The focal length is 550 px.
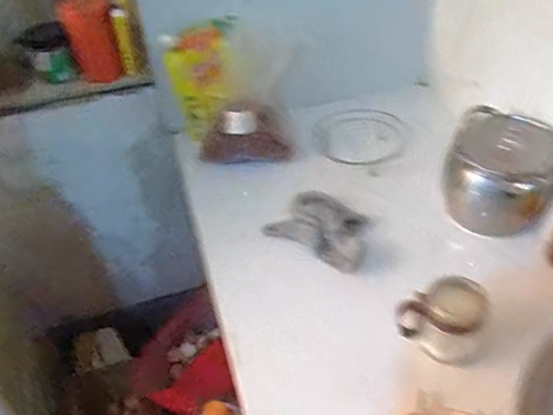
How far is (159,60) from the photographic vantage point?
1051 millimetres

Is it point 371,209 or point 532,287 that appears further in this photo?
point 371,209

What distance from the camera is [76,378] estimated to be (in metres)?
1.237

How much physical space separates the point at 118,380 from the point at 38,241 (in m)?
0.371

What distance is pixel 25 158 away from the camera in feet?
3.531

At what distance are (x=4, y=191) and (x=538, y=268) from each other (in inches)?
38.13

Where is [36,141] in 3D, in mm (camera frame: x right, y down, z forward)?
(-439, -121, 1054)

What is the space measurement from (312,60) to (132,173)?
438 millimetres

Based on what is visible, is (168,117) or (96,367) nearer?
(168,117)

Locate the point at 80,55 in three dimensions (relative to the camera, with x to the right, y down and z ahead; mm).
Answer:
(-389, -302, 1145)

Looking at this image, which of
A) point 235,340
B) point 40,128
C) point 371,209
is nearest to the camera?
point 235,340

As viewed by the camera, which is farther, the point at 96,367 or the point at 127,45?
the point at 96,367

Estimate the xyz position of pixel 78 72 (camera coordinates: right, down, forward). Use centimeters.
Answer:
(-39.6, -27.0, 115.2)

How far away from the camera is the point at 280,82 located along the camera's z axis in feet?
3.572

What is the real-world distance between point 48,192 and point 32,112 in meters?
0.205

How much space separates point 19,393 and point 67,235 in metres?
0.329

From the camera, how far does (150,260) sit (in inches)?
51.82

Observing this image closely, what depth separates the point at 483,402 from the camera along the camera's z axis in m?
0.661

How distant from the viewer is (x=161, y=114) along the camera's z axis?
110.0cm

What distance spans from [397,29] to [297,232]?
1.783 ft

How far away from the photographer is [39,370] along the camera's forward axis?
117.3cm

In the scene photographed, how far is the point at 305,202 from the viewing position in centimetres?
91.4

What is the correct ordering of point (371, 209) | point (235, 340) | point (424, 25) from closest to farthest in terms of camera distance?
1. point (235, 340)
2. point (371, 209)
3. point (424, 25)
